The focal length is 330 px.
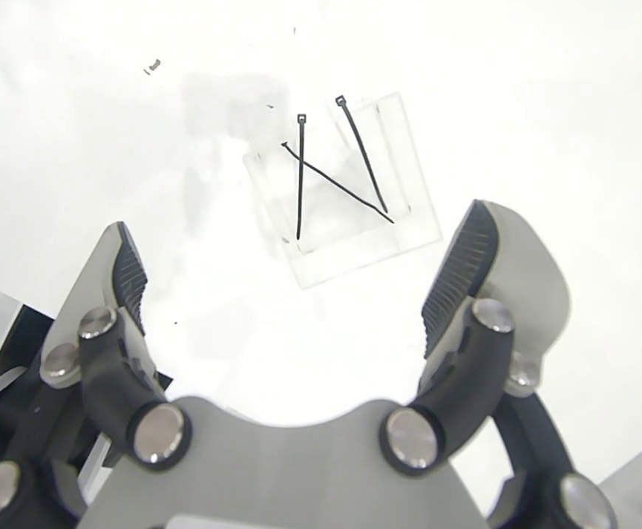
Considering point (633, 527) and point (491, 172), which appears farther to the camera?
point (633, 527)

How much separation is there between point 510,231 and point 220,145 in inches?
6.94

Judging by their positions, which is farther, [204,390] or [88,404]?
[204,390]

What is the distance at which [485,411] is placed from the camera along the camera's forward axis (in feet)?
0.24

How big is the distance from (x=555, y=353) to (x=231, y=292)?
0.878ft

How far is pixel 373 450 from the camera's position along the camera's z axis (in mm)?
63

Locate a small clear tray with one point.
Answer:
[364, 254]

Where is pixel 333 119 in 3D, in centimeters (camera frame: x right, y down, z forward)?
(0.8, -9.6, 20.5)

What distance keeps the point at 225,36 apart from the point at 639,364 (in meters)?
0.41

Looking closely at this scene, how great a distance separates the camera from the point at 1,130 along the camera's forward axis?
0.18 m

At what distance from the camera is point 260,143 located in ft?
0.68

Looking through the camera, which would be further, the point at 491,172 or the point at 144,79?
the point at 491,172

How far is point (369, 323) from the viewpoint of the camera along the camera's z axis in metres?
0.28

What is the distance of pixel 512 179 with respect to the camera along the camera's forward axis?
0.781 ft

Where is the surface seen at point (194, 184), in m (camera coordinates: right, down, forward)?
(-0.088, -0.056, 0.216)

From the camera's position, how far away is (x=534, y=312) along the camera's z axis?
90 millimetres

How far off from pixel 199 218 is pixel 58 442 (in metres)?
0.17

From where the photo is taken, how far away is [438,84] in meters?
0.20
